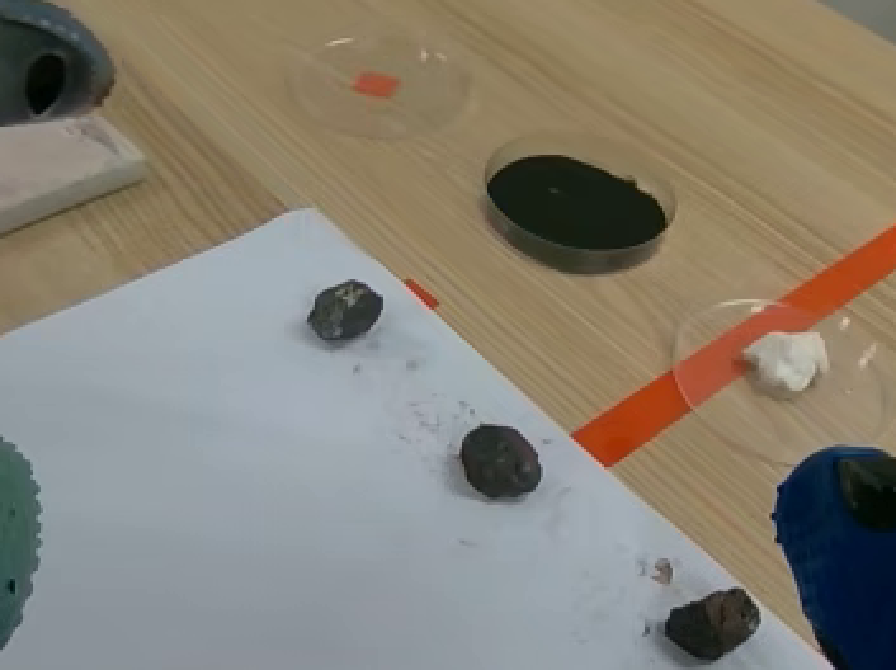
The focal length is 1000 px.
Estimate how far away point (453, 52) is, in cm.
53.6
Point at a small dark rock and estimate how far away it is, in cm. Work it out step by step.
Location: (717, 625)
Endpoints: (676, 641), (756, 609)
Size in the image = √((756 − 676)² + (641 − 609)²) = 86 px
Real size ≈ 2.7 cm
Depth = focal length × real size / size in the image = 1000 × 2.7 / 86 = 31.4 cm
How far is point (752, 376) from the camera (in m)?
0.409
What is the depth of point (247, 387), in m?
0.371
